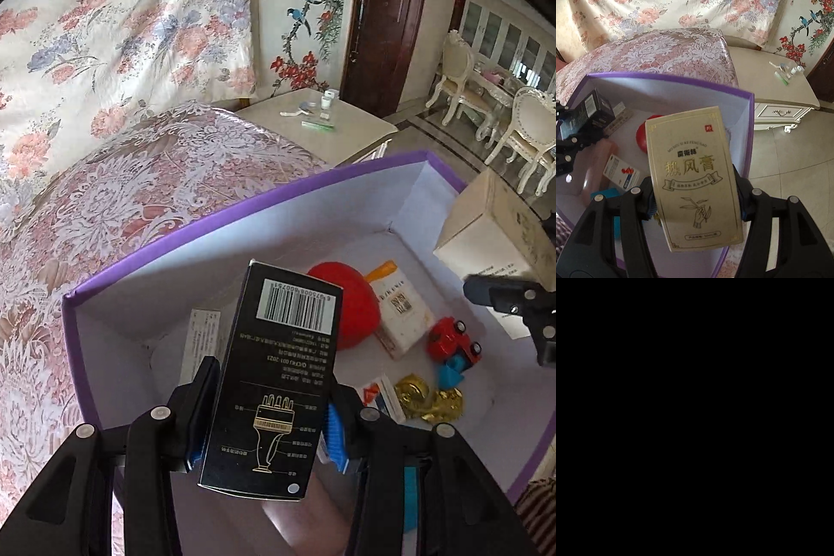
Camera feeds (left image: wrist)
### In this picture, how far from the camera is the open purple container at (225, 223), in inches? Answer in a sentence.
The open purple container at (225, 223) sits 5.6 in from the camera.

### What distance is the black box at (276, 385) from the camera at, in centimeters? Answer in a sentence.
Along the camera's viewing axis, the black box at (276, 385) is 8.2 cm out.

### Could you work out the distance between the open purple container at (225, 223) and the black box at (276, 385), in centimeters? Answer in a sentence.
The straight-line distance between the open purple container at (225, 223) and the black box at (276, 385) is 9.4 cm.

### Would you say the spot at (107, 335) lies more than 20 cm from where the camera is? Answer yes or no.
No

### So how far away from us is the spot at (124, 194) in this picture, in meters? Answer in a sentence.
The distance from the camera to the spot at (124, 194) is 0.300 m.

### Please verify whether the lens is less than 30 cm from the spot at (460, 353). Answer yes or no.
Yes

